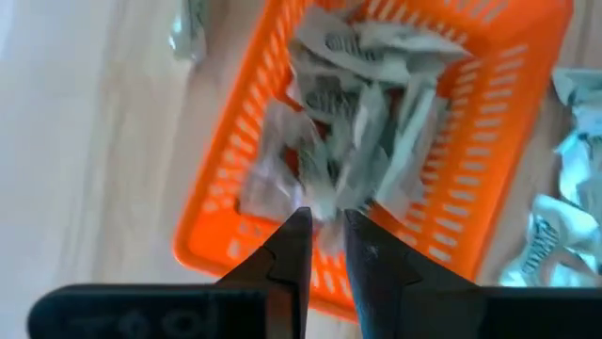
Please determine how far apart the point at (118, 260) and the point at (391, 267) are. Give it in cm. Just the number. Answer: 15.0
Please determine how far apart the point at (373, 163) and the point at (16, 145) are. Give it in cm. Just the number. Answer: 18.0
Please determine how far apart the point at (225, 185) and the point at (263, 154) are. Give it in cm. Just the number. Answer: 2.5
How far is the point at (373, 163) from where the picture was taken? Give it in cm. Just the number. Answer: 15.1
